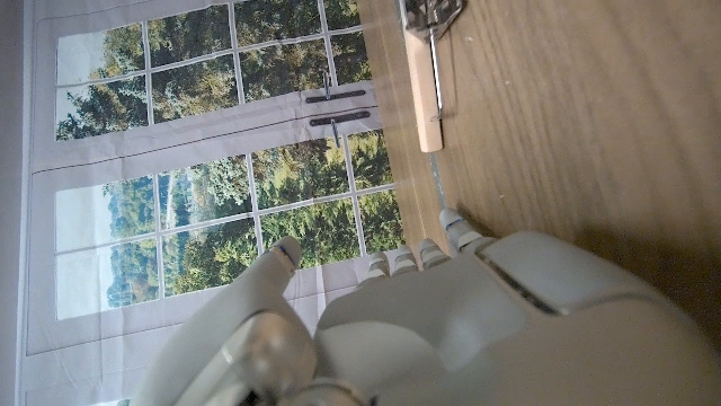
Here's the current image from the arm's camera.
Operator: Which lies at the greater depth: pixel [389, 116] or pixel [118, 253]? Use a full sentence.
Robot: Between pixel [389, 116] and pixel [118, 253], the one lying at greater depth is pixel [118, 253].
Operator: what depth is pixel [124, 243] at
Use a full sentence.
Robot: Pixel [124, 243] is at a depth of 50.0cm.
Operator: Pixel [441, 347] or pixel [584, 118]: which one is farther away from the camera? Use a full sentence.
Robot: Between pixel [441, 347] and pixel [584, 118], the more distant from the lens is pixel [584, 118].
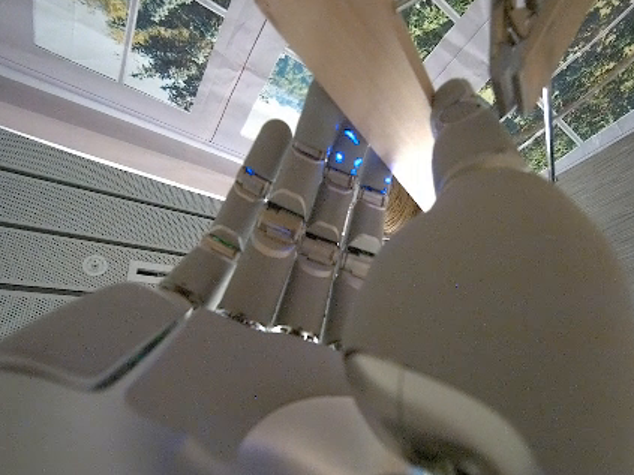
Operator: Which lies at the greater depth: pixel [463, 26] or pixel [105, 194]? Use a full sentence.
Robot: Between pixel [463, 26] and pixel [105, 194], the one lying at greater depth is pixel [105, 194].
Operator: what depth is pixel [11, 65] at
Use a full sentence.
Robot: Pixel [11, 65] is at a depth of 59.7cm.
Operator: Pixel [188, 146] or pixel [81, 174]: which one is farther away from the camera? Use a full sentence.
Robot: Between pixel [188, 146] and pixel [81, 174], the more distant from the lens is pixel [81, 174].
